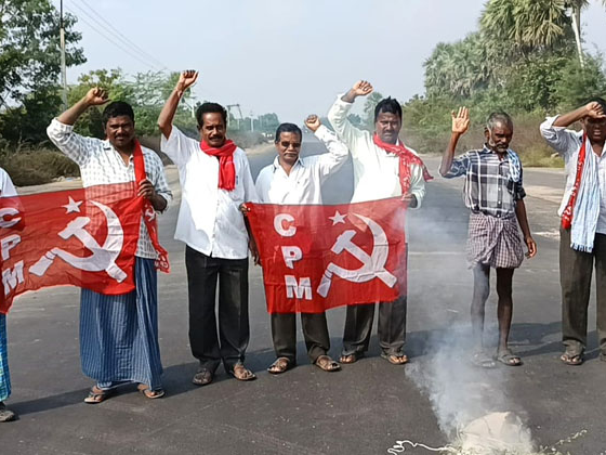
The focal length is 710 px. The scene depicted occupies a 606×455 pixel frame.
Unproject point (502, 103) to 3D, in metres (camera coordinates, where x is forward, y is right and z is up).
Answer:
(46.26, 12.91, 8.02)

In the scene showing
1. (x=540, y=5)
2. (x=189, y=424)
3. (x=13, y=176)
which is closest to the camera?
(x=189, y=424)

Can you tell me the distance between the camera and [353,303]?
542cm

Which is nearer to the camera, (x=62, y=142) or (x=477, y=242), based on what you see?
(x=62, y=142)

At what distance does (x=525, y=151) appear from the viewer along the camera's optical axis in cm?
3741

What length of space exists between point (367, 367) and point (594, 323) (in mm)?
2589

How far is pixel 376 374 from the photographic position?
5231 millimetres

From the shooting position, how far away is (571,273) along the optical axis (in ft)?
18.2

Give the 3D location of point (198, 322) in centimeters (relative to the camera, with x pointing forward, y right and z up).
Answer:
(509, -75, -68)

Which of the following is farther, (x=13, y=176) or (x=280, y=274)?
(x=13, y=176)

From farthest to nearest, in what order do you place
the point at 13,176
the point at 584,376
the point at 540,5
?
1. the point at 540,5
2. the point at 13,176
3. the point at 584,376

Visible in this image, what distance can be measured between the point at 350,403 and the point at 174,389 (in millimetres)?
1258

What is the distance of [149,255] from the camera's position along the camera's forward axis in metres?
4.80

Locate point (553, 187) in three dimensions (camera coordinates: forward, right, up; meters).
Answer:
(22.00, 7.69, 1.21)

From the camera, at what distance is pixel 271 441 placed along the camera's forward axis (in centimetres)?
411

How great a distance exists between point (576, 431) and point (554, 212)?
39.3 feet

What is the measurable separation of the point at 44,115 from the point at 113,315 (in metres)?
29.7

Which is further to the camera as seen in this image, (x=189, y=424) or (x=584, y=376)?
(x=584, y=376)

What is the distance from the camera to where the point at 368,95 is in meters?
5.33

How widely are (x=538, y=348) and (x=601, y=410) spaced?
1.34 metres

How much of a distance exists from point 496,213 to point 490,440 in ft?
6.35

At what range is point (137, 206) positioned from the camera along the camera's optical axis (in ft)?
15.6

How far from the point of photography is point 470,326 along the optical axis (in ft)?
21.3
